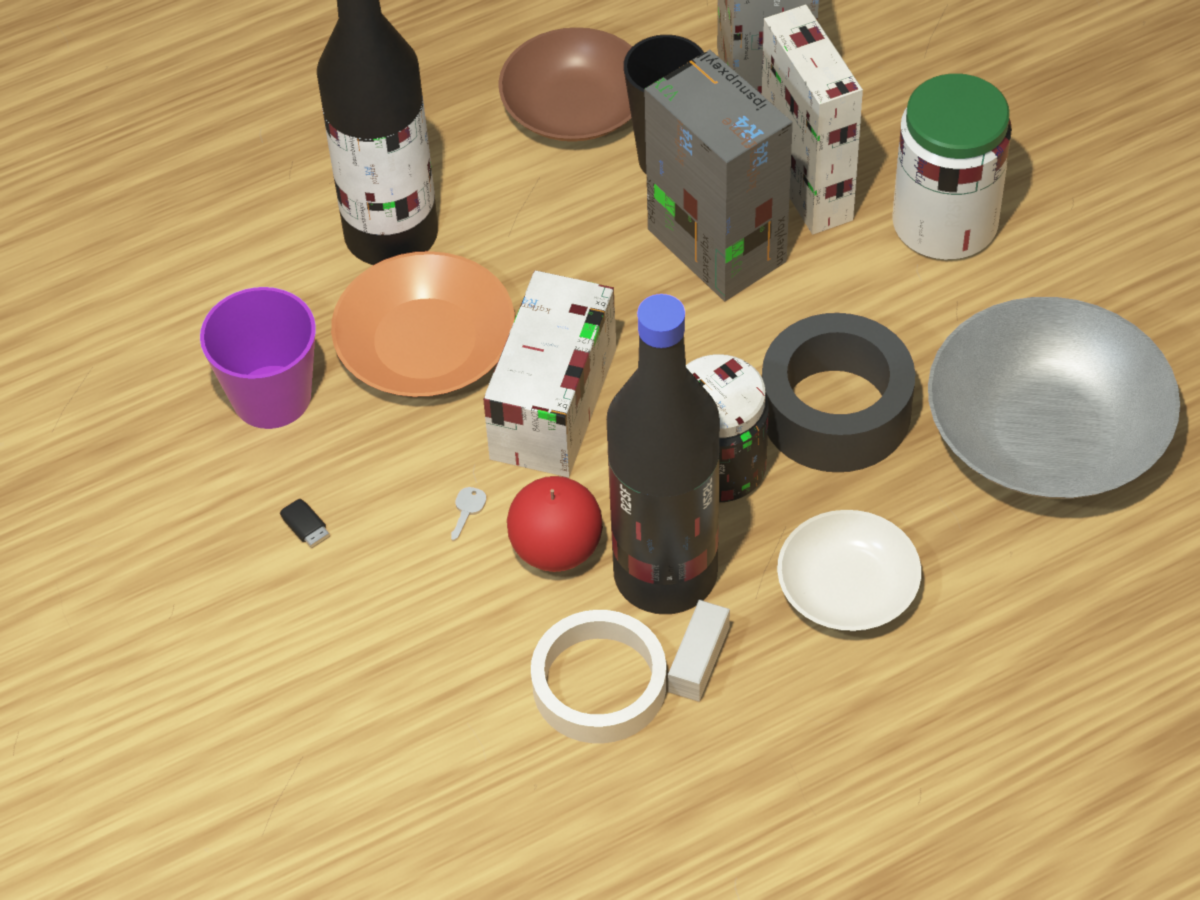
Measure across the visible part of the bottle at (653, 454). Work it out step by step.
Physical size ≈ 7.4 cm
Edge pixels: (608, 454), (719, 454)
Size in the image = 719 - 608 = 111 px
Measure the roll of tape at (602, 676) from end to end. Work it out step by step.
Physical size ≈ 9.3 cm
Edge pixels: (531, 676), (665, 676)
Size in the image = 665 - 531 = 134 px
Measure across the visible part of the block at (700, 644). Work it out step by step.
Physical size ≈ 7.0 cm
Edge pixels: (680, 695), (717, 605)
Size in the image = √((717 - 680)² + (695 - 605)²) = 97 px
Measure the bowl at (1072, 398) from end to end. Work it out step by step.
Physical size ≈ 18.2 cm
Edge pixels: (929, 398), (1178, 398)
Size in the image = 1178 - 929 = 249 px
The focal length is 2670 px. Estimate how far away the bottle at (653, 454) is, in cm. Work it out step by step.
Depth = focal length × physical size / size in the image = 2670 × 7.4 / 111 = 178.0 cm
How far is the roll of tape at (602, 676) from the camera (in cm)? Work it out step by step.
Depth = focal length × physical size / size in the image = 2670 × 9.3 / 134 = 185.3 cm
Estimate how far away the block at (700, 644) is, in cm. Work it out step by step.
Depth = focal length × physical size / size in the image = 2670 × 7.0 / 97 = 192.7 cm
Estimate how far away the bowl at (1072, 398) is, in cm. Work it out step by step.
Depth = focal length × physical size / size in the image = 2670 × 18.2 / 249 = 195.2 cm
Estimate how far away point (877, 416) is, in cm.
195.4
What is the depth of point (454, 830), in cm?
182.2
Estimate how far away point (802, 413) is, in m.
1.958
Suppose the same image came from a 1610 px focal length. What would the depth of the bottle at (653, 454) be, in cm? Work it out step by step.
Depth = focal length × physical size / size in the image = 1610 × 7.4 / 111 = 107.3 cm
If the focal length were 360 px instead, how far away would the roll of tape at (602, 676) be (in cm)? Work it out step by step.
Depth = focal length × physical size / size in the image = 360 × 9.3 / 134 = 25.0 cm
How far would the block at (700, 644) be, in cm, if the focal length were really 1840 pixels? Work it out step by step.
Depth = focal length × physical size / size in the image = 1840 × 7.0 / 97 = 132.8 cm
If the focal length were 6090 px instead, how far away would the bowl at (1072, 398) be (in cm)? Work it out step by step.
Depth = focal length × physical size / size in the image = 6090 × 18.2 / 249 = 445.1 cm
